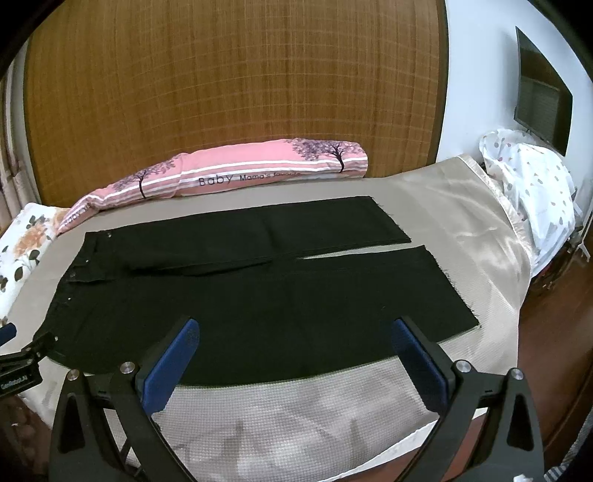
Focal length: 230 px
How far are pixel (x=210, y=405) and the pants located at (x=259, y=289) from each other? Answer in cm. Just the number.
17.8
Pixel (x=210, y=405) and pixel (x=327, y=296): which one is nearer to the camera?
pixel (x=210, y=405)
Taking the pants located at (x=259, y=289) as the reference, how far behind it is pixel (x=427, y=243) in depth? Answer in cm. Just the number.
8.1
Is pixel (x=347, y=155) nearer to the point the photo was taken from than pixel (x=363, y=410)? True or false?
false
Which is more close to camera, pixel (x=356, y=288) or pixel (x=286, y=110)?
pixel (x=356, y=288)
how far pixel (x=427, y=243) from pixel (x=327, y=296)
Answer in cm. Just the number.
25.4
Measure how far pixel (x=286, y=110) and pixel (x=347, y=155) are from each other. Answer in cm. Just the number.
25.2
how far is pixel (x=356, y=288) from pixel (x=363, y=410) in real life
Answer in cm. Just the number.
17.9
